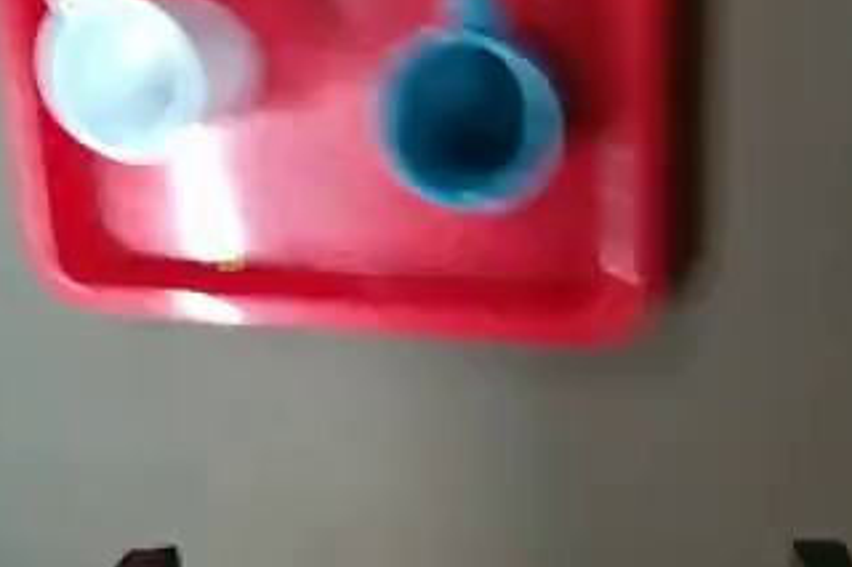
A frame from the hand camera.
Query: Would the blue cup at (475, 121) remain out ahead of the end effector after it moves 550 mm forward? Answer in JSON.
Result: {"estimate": false}
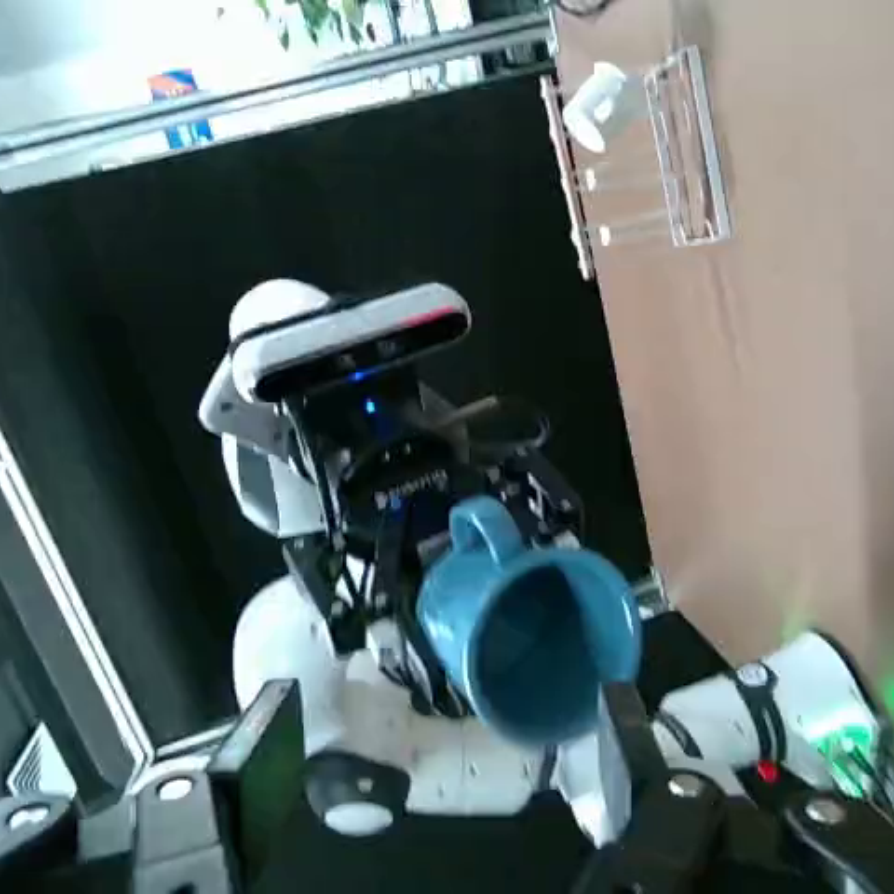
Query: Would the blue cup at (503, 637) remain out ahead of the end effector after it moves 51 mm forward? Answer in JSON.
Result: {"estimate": true}
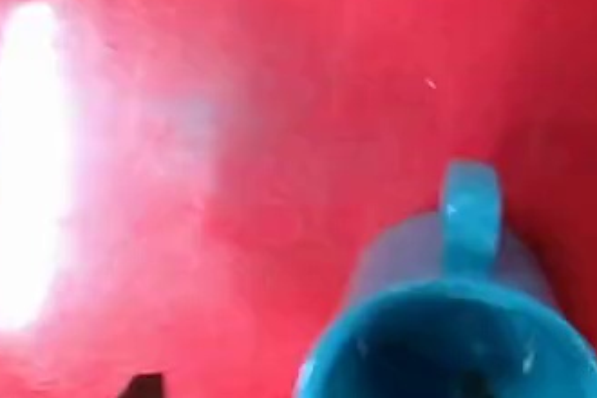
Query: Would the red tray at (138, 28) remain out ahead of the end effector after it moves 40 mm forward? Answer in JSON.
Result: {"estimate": true}
